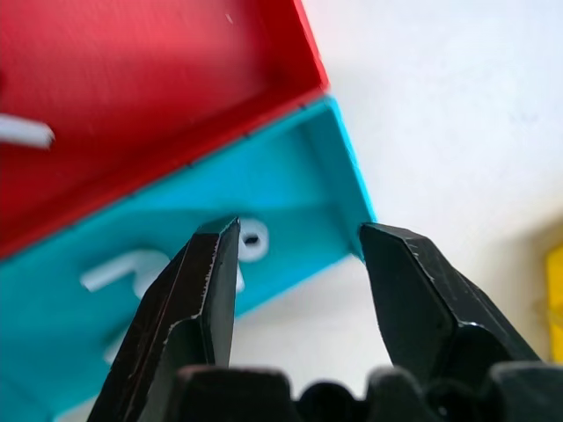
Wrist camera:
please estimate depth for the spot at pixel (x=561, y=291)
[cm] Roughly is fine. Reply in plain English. From where the picture was taken, the spot at pixel (x=561, y=291) is about 18 cm away.
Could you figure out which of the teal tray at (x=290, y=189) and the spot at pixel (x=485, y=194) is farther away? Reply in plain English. Of the teal tray at (x=290, y=189) and the spot at pixel (x=485, y=194), the more remote from the camera is the spot at pixel (x=485, y=194).
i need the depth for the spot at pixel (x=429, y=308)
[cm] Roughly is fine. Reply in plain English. The spot at pixel (x=429, y=308) lies at roughly 7 cm from the camera.
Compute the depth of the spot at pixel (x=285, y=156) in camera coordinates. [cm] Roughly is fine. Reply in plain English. The camera is separated from the spot at pixel (x=285, y=156) by 12 cm.
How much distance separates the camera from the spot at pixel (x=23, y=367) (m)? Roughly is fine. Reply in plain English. Seen from the camera, the spot at pixel (x=23, y=367) lies at a depth of 0.12 m.
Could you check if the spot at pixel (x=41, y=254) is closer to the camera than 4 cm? No.
